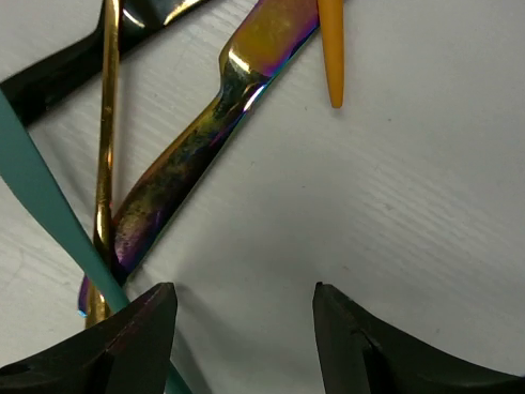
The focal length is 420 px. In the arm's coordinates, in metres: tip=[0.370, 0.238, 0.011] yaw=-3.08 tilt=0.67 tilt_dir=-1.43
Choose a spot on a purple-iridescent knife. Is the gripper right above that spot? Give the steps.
Purple-iridescent knife: at (280, 23)
Spot straight below the gripper: (243, 287)
Offset right in the picture ≈ 0.013 m
Offset up in the picture ≈ 0.088 m
Picture right, in the arm's axes = (cos(yaw), sin(yaw)) = (cos(-3.08), sin(-3.08)) = (-0.998, -0.062)
Picture up, in the arm's axes = (-sin(yaw), cos(yaw)) = (0.062, -0.998)
Move = offset right × picture right + offset up × picture up = 0.013 × (-0.998, -0.062) + 0.088 × (0.062, -0.998) = (-0.008, -0.089) m
Goal = tip + move = (0.370, 0.238) + (-0.008, -0.089) = (0.362, 0.149) m
Distance to move = √((-0.008)² + (-0.089)²) = 0.089 m
Lined up (within 0.02 m)? 0.089 ≥ 0.02, so no
